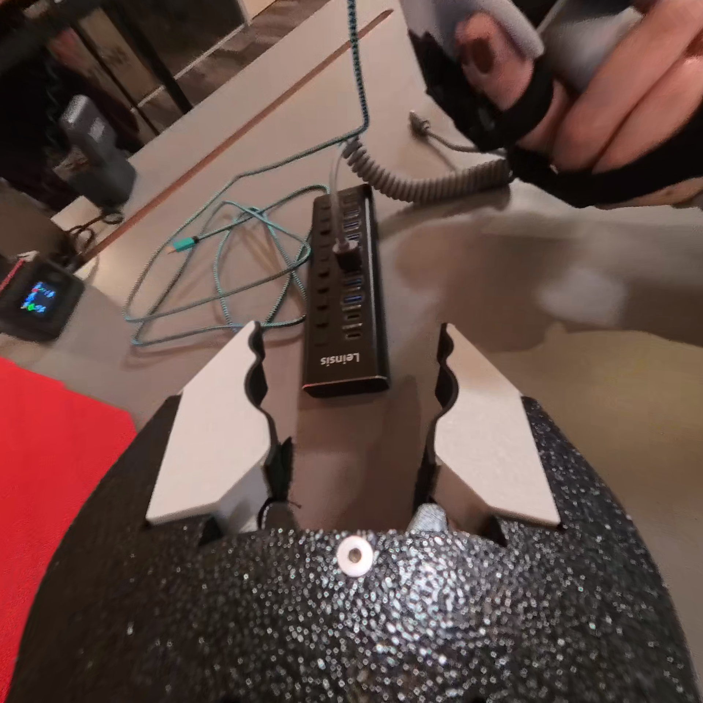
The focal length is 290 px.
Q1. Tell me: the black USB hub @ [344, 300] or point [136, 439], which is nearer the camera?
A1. Point [136, 439], I think.

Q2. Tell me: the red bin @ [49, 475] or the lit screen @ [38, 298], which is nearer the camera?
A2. The red bin, I think.

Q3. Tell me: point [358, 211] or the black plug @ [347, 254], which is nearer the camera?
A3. The black plug @ [347, 254], I think.

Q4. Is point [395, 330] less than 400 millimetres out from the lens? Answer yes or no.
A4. yes

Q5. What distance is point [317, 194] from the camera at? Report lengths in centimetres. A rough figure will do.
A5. 29 centimetres from the camera.

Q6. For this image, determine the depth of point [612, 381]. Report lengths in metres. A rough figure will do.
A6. 0.15 metres, roughly.

